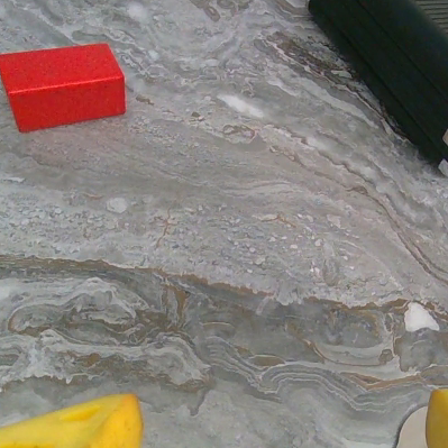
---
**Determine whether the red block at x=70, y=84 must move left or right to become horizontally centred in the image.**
Right.

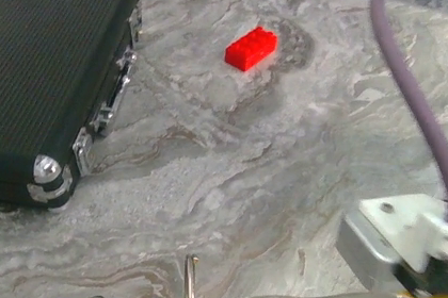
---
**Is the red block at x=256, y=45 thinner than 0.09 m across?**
Yes.

